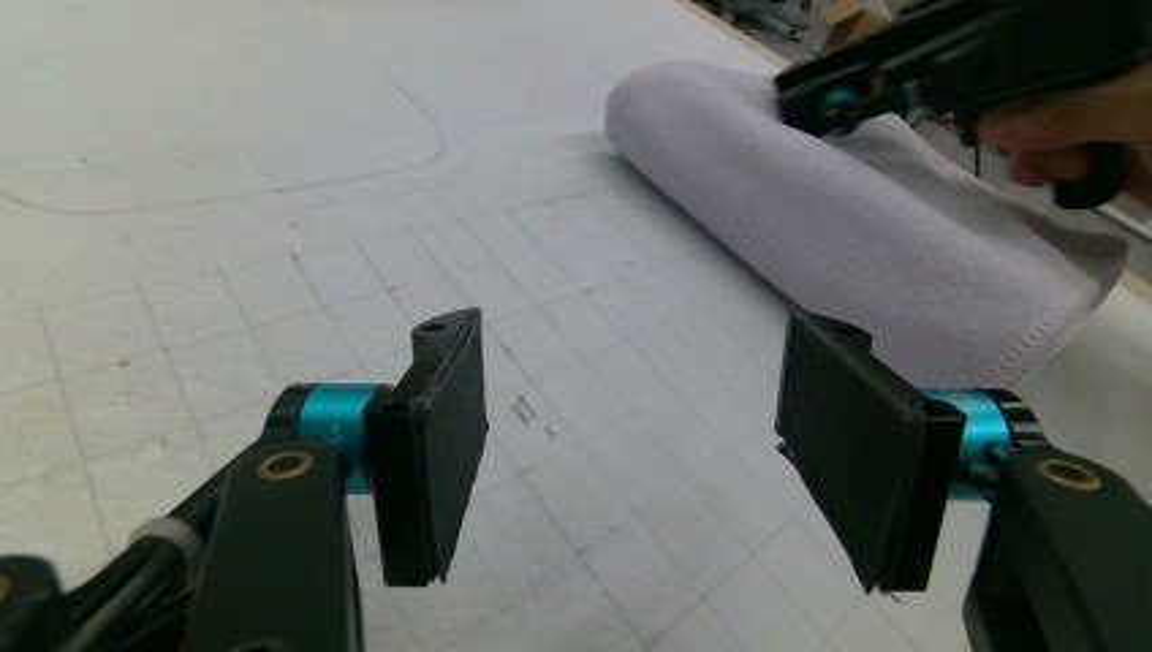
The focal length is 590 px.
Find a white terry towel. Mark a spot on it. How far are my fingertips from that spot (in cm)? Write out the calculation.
Where the fingertips would meet: pixel (626, 364), depth ≈ 11.4 cm
White terry towel: pixel (895, 245), depth ≈ 19.6 cm
Forward = object depth - fingertip depth = 19.6 - 11.4 = 8.2 cm
Right of the fingertips ≈ 9.7 cm
Down from the fingertips ≈ -3.4 cm
Straight-line distance = sqrt(forward^2 + right^2 + down^2) = sqrt(8.2^2 + 9.7^2 + (-3.4)^2) = 13.1 cm
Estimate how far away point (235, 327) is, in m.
0.153
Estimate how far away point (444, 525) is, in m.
0.078
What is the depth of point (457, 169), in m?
0.233
